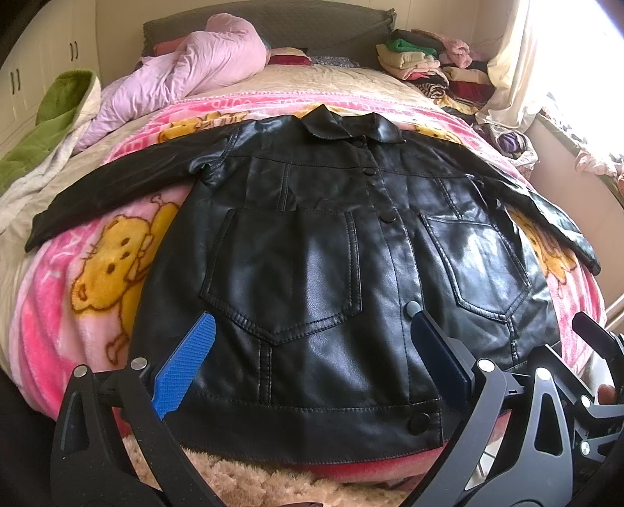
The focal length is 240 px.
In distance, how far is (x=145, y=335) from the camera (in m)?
0.140

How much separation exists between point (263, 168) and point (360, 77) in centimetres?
117.2

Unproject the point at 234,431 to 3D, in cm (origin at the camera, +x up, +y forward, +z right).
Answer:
(-11.8, 11.7, -4.9)

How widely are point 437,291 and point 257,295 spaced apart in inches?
6.19

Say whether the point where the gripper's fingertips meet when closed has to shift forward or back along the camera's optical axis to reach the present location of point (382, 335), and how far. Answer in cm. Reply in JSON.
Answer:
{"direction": "forward", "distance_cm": 3.8}

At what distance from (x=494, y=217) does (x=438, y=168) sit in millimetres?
131

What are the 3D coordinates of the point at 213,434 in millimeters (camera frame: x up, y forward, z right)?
(-121, 113, -64)

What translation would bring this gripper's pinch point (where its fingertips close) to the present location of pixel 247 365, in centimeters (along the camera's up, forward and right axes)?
(-4.4, 1.6, -4.4)

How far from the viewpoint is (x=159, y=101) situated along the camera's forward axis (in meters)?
0.587

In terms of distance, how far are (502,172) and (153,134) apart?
732 millimetres

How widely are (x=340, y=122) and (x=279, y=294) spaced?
15.17 inches

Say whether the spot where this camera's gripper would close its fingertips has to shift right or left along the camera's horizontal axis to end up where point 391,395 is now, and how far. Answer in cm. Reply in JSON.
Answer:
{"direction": "right", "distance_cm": 5.8}

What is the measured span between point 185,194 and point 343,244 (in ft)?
0.687

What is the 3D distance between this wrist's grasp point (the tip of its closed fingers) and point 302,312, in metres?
0.045

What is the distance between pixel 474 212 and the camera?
0.288 meters

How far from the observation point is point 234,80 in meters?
0.802

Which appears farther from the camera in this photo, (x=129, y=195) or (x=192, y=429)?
(x=129, y=195)

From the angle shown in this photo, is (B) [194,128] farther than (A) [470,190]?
Yes

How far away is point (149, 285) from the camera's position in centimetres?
16.7

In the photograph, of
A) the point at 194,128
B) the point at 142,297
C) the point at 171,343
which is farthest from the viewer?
the point at 194,128

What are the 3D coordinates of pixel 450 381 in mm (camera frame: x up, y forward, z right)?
(-47, 66, 50)

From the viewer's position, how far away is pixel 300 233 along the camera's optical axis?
22.5 centimetres

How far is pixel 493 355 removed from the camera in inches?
6.18

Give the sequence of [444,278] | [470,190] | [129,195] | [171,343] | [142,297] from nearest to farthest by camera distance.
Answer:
[171,343], [142,297], [444,278], [129,195], [470,190]

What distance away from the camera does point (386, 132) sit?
40.1 centimetres

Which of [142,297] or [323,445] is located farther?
[142,297]

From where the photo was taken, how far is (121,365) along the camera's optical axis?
139mm
